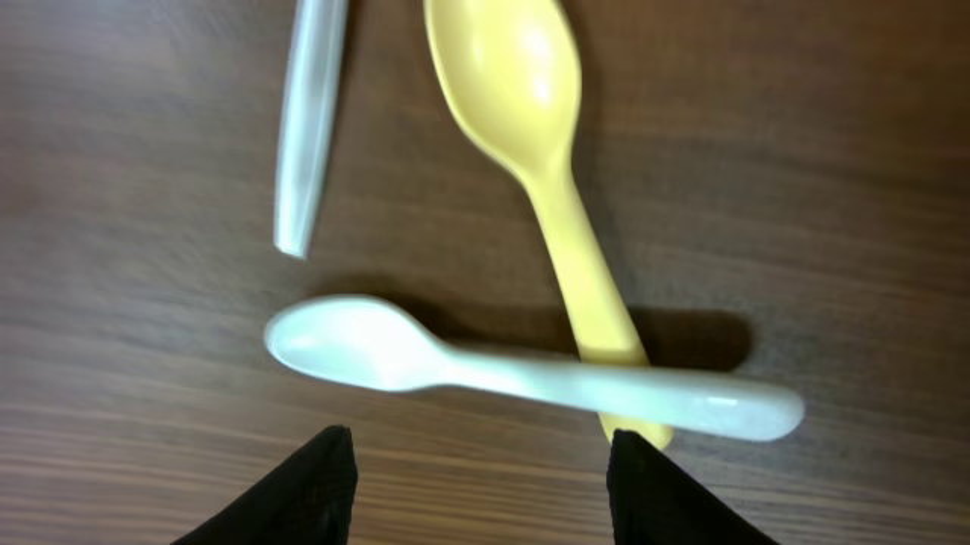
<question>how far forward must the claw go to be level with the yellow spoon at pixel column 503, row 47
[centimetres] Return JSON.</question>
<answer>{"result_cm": 5.6}</answer>
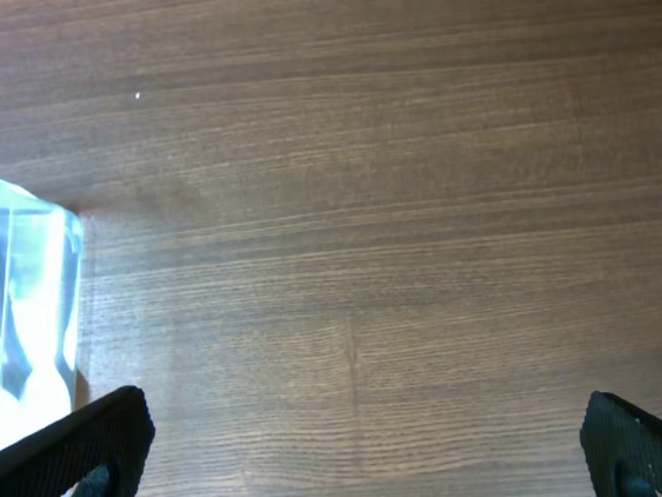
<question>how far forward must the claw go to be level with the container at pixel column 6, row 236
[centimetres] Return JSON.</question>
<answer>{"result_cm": 20.9}</answer>
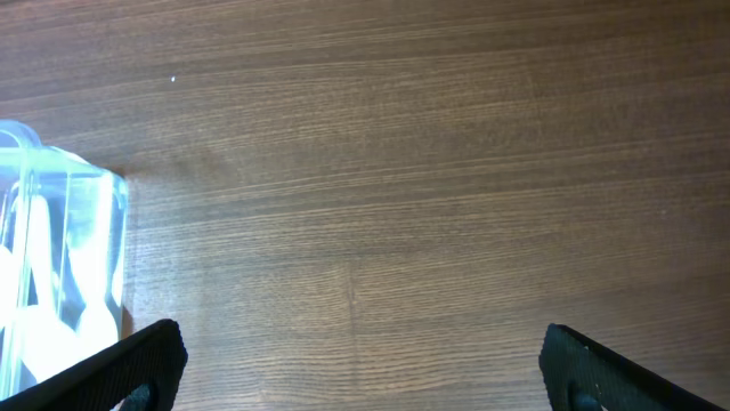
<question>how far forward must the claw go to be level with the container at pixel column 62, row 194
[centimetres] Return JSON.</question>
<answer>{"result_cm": 21.0}</answer>
